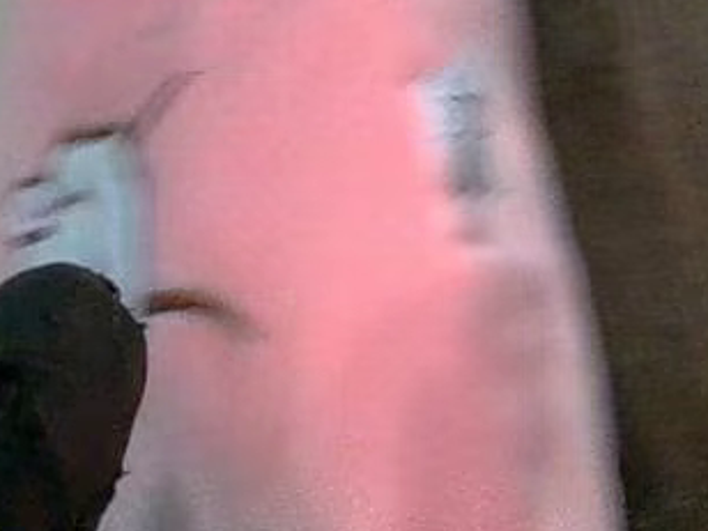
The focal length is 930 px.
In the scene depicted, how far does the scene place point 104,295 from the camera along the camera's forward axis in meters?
0.10

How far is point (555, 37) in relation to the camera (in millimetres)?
202

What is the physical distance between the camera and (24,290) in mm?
87

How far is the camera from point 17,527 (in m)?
0.07

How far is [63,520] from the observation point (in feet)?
0.24

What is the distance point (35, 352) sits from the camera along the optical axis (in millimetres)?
77
